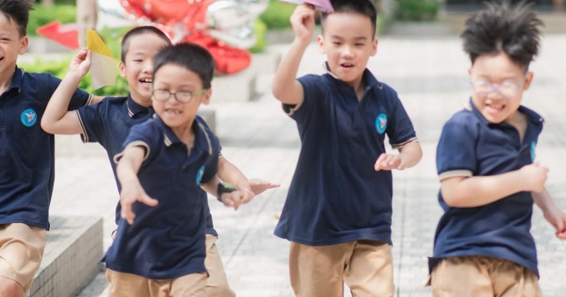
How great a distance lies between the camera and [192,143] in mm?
7205

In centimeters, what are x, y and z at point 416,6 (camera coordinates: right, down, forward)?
(447, -475, 6669)

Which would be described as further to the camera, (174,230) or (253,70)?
(253,70)

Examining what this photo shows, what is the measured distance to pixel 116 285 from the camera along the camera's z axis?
7255 mm

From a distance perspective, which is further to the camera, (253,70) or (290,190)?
(253,70)

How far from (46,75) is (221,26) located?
18.1 meters

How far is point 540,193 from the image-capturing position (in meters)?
7.06

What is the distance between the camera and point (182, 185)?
7056mm

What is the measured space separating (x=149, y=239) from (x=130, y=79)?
101 centimetres

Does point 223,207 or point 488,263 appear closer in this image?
point 488,263

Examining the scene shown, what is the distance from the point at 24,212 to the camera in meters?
8.29

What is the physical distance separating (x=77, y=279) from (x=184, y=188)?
452 cm

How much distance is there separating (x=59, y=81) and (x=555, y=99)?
22.5m

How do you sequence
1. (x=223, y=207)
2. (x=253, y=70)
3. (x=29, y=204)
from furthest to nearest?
(x=253, y=70)
(x=223, y=207)
(x=29, y=204)

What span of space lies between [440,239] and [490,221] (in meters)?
0.27

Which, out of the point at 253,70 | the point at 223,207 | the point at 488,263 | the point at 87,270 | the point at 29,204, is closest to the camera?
the point at 488,263

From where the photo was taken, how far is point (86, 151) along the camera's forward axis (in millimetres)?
20658

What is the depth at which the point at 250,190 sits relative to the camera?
23.8 ft

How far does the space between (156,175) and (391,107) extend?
1275 mm

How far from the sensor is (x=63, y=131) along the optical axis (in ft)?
25.8

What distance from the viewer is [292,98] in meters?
7.53

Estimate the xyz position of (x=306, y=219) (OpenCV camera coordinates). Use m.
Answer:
(0.09, 0.28, 7.85)

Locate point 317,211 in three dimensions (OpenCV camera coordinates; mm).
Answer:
(133, 246, 7765)
